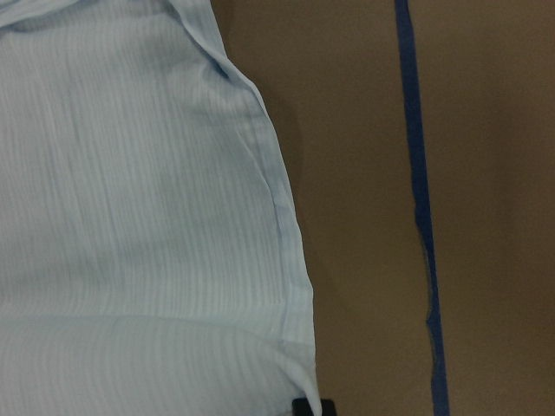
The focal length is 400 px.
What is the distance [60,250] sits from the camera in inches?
11.32

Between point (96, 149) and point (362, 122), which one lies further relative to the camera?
point (96, 149)

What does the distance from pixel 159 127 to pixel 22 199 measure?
0.387 ft

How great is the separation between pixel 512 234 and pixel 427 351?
91mm

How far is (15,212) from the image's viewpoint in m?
0.294

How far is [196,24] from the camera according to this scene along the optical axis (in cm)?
26.8

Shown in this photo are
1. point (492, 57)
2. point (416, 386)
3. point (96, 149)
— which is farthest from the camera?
point (96, 149)

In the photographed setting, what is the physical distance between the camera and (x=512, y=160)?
243 mm

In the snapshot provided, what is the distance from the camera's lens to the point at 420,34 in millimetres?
248

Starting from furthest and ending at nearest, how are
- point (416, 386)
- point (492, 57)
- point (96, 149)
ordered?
1. point (96, 149)
2. point (416, 386)
3. point (492, 57)

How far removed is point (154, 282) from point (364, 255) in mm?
145

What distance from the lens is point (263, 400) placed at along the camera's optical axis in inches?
7.51

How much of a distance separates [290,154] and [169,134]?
85 mm

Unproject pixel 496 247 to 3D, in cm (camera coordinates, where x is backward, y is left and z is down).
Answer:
(-24.7, -13.5, 2.5)

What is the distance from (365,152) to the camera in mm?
258

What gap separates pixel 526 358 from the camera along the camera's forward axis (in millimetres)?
249

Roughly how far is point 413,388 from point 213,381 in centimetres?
13.6

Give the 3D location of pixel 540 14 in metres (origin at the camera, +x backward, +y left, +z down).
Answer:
(-0.238, -0.157, -0.115)

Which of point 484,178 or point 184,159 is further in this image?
point 184,159

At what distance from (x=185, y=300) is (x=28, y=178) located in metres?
0.147

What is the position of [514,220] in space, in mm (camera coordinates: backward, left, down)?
(-245, -144, 8)

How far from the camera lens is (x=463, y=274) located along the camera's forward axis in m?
0.252

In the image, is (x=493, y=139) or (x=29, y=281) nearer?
(x=493, y=139)
